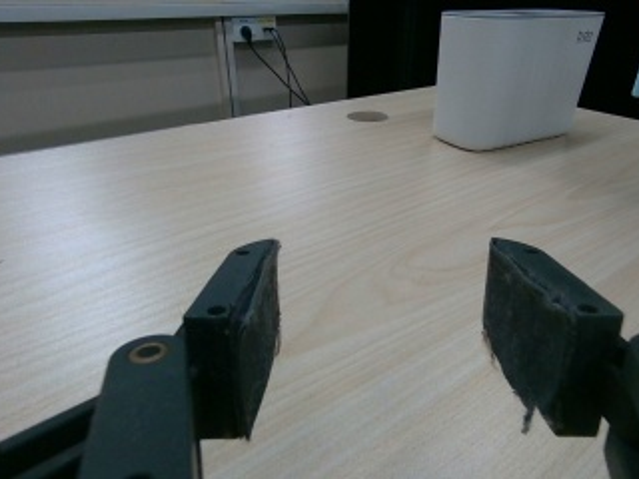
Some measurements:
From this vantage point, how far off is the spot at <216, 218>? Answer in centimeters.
28.5cm
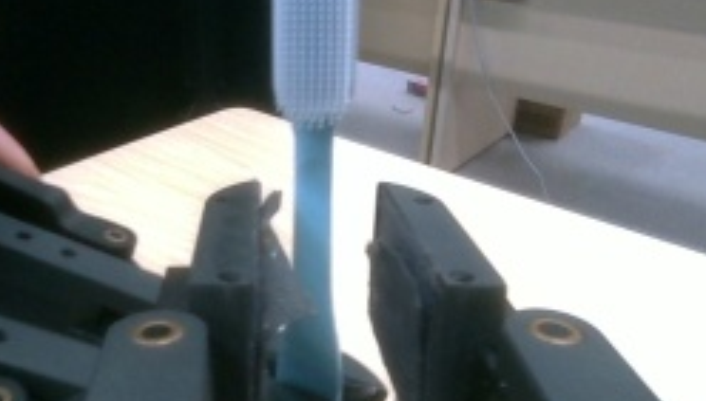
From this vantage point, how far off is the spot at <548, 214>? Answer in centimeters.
51.1cm
